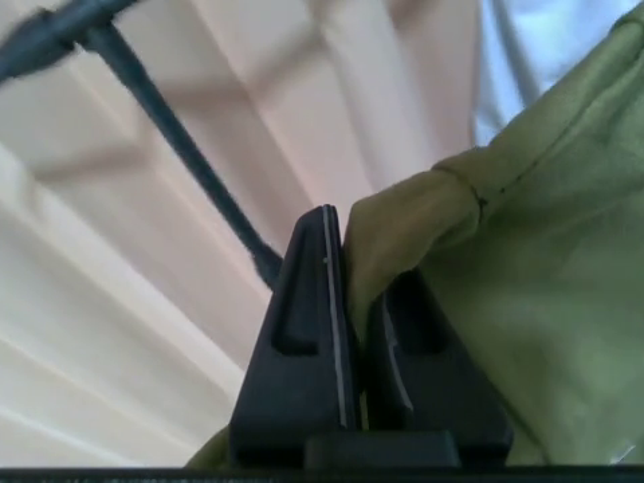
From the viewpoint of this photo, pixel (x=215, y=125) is 551 millimeters away.
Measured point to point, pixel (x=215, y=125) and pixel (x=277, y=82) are 95 millimeters apart.
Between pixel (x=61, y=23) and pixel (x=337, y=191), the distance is 499 millimeters.
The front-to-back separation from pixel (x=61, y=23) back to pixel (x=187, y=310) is 554 millimeters.
